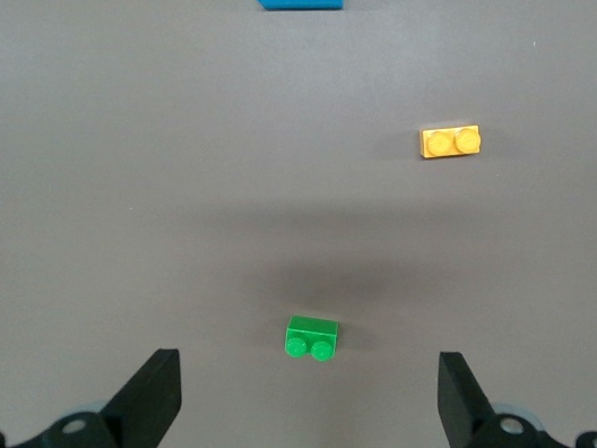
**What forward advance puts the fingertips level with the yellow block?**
About 33.0 cm.

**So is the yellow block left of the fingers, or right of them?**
Right.

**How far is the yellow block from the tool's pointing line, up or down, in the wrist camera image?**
9.2 cm up.

